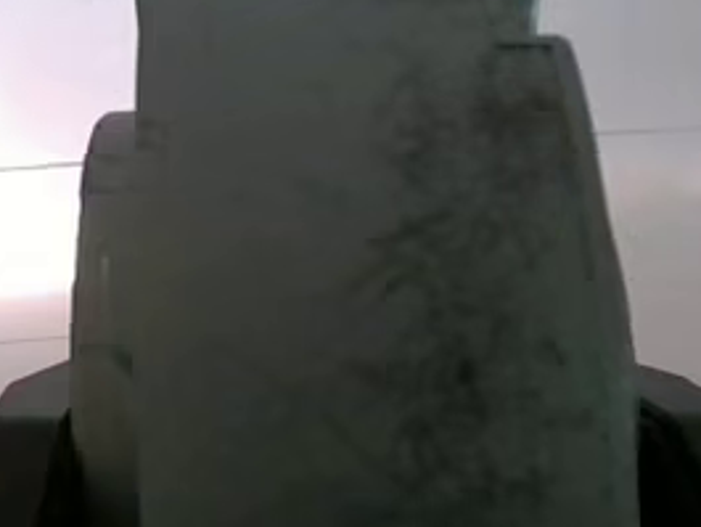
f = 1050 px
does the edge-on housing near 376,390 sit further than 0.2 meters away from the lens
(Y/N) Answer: N
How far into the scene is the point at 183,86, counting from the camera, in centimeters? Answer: 7.8 centimeters
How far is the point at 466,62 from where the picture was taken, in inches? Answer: 3.2 inches
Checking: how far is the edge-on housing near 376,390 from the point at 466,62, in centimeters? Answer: 2.7 centimeters
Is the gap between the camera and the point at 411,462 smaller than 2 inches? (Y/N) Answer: N
